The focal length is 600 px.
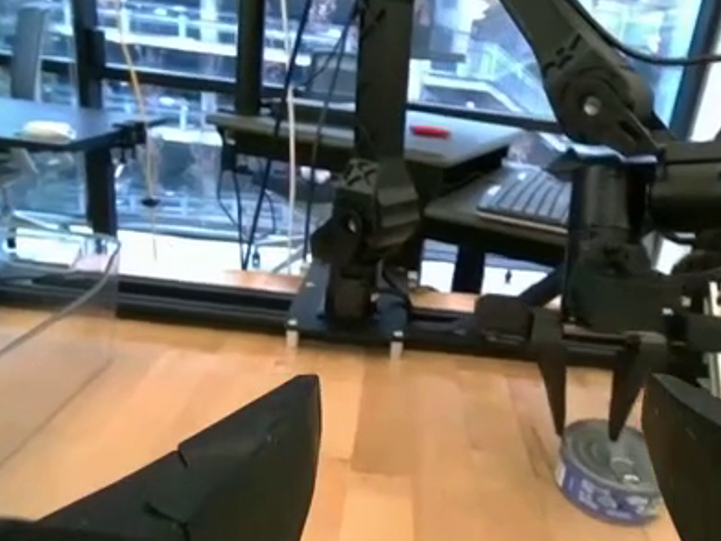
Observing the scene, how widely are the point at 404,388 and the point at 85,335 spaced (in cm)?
28.1

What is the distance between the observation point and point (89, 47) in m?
3.024

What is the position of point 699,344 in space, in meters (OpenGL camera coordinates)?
(0.257, -0.055, -0.423)

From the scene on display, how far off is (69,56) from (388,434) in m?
3.207

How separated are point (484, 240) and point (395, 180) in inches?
16.00

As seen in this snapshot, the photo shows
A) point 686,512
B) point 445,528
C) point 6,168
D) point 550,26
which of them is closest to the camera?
point 686,512

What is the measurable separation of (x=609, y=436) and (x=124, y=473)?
0.363m

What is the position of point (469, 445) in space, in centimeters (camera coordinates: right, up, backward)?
(9.2, -14.8, -49.0)

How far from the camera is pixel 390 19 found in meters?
0.548

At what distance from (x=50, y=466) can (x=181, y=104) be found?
2.888 metres

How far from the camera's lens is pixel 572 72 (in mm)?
452

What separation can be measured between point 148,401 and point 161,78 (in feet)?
9.351

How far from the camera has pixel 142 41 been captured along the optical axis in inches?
118.08

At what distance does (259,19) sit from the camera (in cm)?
129.7

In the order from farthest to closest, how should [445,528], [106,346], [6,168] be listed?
1. [6,168]
2. [106,346]
3. [445,528]

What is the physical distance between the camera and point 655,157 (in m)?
0.427

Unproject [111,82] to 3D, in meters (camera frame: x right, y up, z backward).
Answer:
(-1.201, 0.914, -3.074)

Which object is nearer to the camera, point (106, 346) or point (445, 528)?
point (445, 528)

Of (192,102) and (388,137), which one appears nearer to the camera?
(388,137)

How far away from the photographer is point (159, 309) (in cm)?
65.0

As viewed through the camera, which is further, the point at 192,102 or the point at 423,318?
the point at 192,102

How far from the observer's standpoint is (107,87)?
3.089 metres

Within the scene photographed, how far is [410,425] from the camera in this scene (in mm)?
512
